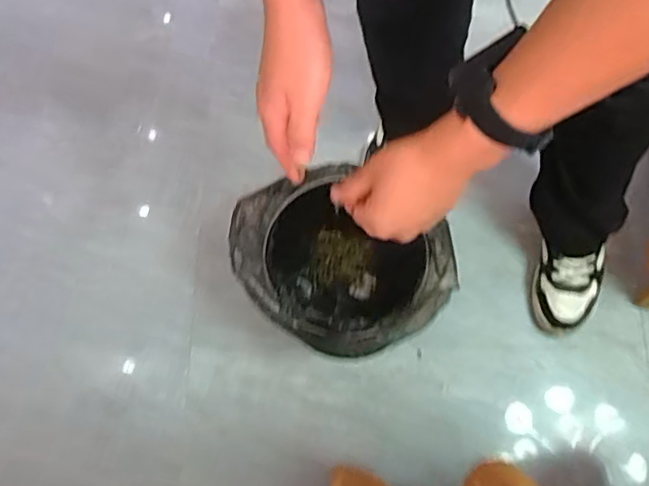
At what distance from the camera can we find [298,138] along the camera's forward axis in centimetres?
47.9

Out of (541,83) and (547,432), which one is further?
(547,432)

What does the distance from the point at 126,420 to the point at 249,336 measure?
10.06 inches

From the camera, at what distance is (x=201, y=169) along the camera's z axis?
1.139m

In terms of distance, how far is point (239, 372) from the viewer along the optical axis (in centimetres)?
98.6

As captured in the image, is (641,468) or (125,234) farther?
(125,234)

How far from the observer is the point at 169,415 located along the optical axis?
3.242 ft

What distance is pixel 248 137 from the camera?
113.7 cm

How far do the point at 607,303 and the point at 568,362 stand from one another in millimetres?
129

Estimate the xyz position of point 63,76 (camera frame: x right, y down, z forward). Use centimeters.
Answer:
(-55.2, -35.1, 123.9)

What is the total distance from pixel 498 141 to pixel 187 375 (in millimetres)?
769

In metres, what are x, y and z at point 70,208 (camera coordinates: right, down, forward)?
(-0.489, -0.065, 1.123)

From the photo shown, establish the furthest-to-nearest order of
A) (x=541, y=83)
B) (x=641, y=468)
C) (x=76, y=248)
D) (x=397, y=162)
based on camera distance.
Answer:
(x=76, y=248), (x=641, y=468), (x=397, y=162), (x=541, y=83)

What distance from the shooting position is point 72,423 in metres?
0.990

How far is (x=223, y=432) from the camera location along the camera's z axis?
0.956 meters

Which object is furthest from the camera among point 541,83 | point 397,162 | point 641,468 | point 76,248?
point 76,248

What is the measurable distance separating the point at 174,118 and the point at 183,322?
423mm

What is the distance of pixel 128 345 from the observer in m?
1.040

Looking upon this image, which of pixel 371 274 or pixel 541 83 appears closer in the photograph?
pixel 541 83

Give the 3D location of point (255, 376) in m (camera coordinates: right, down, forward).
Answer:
(-0.119, 0.231, 0.988)

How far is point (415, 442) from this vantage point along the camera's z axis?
37.30 inches

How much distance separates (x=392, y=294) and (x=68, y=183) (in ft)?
2.199

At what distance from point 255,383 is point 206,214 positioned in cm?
33.5
